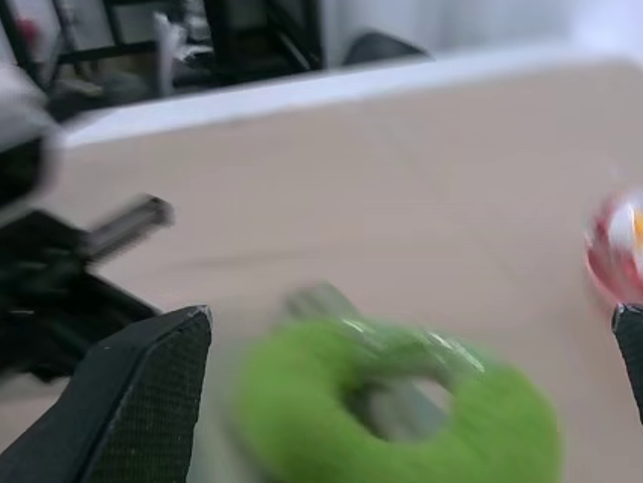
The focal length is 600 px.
### Depth to the point at 59,458, please.
6.1 centimeters.

### Depth to the point at 584,227, please.
46.6 centimeters.

### Depth to the point at 35,482, please.
5.9 centimeters.

### Depth to the point at 35,187, please.
20.4 centimeters.

### Depth to the point at 325,326, please.
15.5 centimeters.

### Depth to the point at 603,276, please.
38.5 centimeters.

### Find the distance between the point at 148,403 and the camera.
7.5 centimeters.

### How far are the point at 603,276 and the point at 35,187 from each other?
33.8 centimeters.

